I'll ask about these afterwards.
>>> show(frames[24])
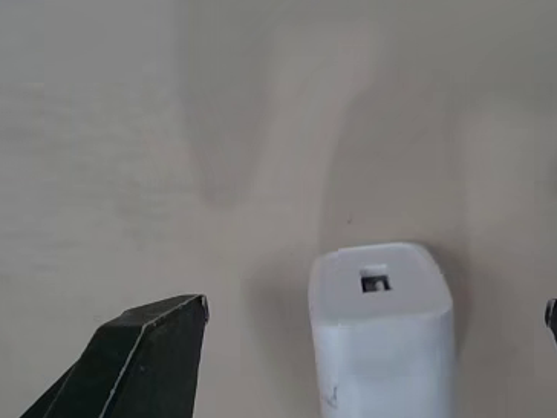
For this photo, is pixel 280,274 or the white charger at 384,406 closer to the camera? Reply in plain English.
Of pixel 280,274 and the white charger at 384,406, the lower depth value goes to the white charger at 384,406.
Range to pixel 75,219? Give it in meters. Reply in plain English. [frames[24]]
The depth of pixel 75,219 is 0.122 m.
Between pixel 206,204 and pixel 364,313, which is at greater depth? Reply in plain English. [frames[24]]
Comparing pixel 364,313 and pixel 206,204, the more distant object is pixel 206,204.
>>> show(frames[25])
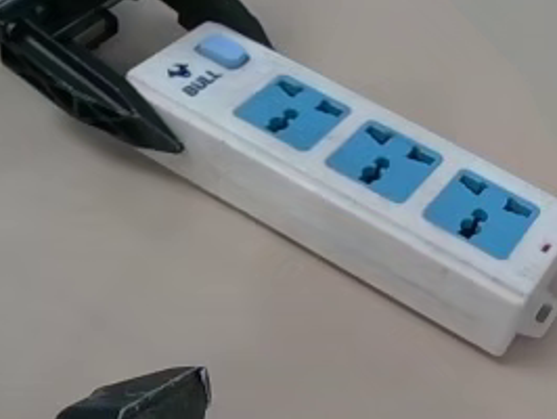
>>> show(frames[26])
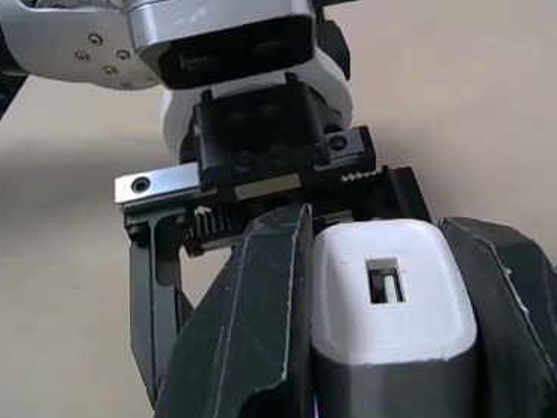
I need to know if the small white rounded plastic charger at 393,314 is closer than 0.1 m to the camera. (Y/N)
Y
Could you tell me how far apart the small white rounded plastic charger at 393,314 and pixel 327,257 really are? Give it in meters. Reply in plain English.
Pixel 327,257 lies at a distance from the small white rounded plastic charger at 393,314 of about 0.016 m.
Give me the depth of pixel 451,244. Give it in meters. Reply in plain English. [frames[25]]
From the lens, pixel 451,244 is about 0.287 m away.
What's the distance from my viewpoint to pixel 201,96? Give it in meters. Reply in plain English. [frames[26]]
Pixel 201,96 has a depth from the camera of 0.179 m.
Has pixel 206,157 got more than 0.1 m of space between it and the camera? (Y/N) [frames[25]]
Y
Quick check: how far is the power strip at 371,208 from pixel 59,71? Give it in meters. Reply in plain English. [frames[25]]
Taking depth into account, the power strip at 371,208 and pixel 59,71 are 0.128 m apart.
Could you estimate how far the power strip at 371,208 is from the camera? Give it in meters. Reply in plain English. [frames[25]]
The depth of the power strip at 371,208 is 0.297 m.
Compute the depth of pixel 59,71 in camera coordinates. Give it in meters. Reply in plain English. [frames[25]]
Pixel 59,71 has a depth from the camera of 0.326 m.
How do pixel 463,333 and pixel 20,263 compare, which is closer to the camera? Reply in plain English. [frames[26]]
Weighing pixel 463,333 against pixel 20,263 for camera distance, the nearer is pixel 463,333.
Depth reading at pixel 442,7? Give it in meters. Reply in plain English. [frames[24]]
Pixel 442,7 is at a depth of 0.104 m.
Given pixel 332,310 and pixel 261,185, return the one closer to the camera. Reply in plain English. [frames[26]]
The nearer to the camera, of pixel 332,310 and pixel 261,185, is pixel 332,310.
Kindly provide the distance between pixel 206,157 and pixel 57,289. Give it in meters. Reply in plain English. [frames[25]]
Measured point to point, pixel 206,157 and pixel 57,289 are 0.074 m apart.
